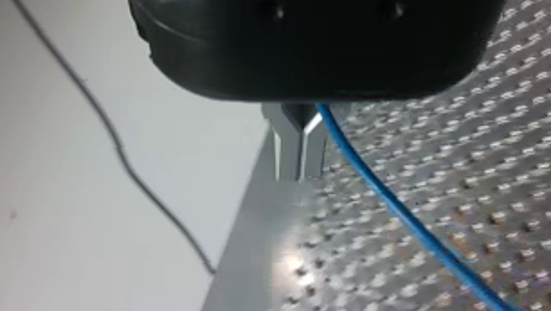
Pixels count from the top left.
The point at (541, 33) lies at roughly 40 centimeters from the camera.
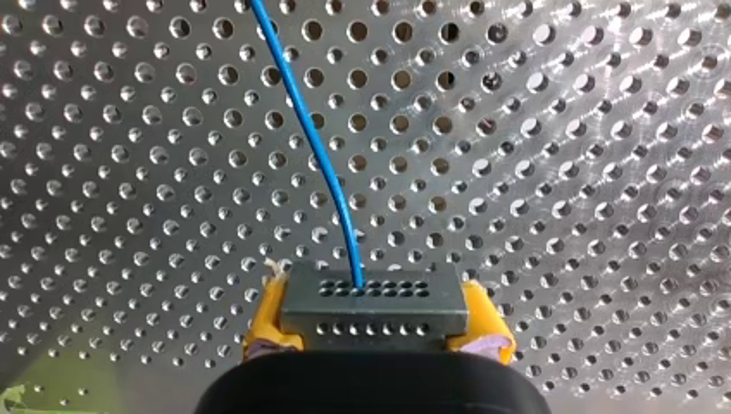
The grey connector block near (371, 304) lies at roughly 13 centimeters from the camera.
